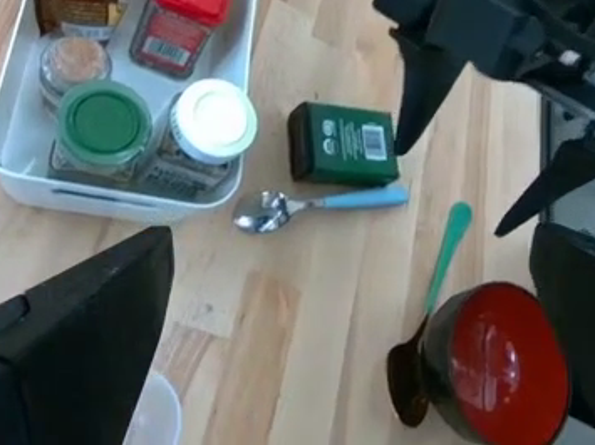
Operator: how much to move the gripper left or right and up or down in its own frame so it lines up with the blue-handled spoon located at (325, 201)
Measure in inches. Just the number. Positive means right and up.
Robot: +0.2, -4.7
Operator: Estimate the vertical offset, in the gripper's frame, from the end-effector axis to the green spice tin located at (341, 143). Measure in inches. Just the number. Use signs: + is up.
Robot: -3.2
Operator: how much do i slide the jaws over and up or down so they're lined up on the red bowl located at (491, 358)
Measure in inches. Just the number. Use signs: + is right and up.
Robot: +5.1, -9.0
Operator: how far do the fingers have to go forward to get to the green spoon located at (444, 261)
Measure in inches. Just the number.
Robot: 12.0
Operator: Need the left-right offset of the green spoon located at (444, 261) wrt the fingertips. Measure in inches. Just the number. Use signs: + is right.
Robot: +4.2
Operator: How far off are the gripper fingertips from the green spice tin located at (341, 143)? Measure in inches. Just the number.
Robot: 12.2
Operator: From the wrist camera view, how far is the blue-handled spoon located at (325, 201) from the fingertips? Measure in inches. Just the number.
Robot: 11.9
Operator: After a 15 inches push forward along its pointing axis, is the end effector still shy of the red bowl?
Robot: No.
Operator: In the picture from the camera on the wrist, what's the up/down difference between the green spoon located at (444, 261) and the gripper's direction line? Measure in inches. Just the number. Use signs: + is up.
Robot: -7.4
